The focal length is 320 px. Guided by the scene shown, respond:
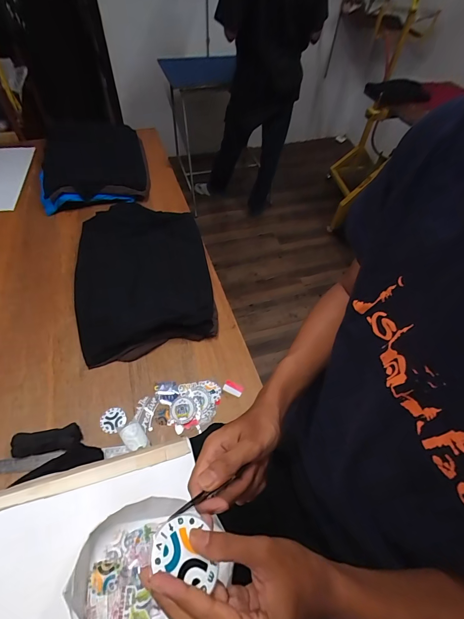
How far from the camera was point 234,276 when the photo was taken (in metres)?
2.080

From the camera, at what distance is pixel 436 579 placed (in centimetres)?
30.8

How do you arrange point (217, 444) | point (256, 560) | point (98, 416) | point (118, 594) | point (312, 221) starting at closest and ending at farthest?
1. point (256, 560)
2. point (217, 444)
3. point (118, 594)
4. point (98, 416)
5. point (312, 221)

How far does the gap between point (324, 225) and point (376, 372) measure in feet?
7.671

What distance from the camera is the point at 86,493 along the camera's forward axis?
48.9 cm

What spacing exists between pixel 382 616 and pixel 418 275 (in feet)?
0.952

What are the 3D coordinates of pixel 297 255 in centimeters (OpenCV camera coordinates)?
(46.3, -37.9, 226.6)

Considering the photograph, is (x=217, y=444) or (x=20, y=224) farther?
(x=20, y=224)

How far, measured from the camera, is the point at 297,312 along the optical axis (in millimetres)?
1918

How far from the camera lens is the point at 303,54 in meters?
1.851

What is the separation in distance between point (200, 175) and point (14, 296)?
198.7cm

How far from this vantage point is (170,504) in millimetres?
459

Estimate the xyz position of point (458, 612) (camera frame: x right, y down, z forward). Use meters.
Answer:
(0.203, 0.271, 0.288)

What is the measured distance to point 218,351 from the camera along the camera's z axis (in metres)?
0.840

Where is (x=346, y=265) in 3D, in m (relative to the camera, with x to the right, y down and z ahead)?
(0.782, -0.304, 2.198)

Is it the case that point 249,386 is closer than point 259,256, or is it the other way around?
point 249,386

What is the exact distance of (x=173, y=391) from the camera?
0.770 meters

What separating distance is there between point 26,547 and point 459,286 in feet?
1.997

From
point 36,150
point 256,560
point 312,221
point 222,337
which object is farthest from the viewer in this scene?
point 312,221

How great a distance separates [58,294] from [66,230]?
263 millimetres

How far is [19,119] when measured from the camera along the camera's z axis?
145.4 cm

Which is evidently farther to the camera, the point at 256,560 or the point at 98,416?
the point at 98,416

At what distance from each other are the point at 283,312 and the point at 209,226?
85.1 cm
